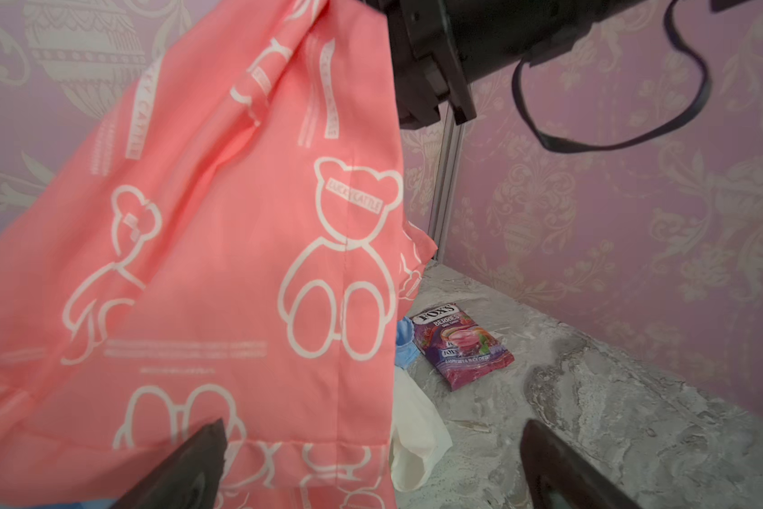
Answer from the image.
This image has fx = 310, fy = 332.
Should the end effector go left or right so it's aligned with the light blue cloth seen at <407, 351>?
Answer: Right.
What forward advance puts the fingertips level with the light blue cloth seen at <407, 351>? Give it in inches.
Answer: Approx. 11.5 inches.
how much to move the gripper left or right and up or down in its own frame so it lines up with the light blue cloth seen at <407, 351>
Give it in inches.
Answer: Right by 2.2 inches, down by 9.0 inches.
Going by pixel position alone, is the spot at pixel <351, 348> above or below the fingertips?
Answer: Above.
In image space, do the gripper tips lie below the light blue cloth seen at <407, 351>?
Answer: Yes.
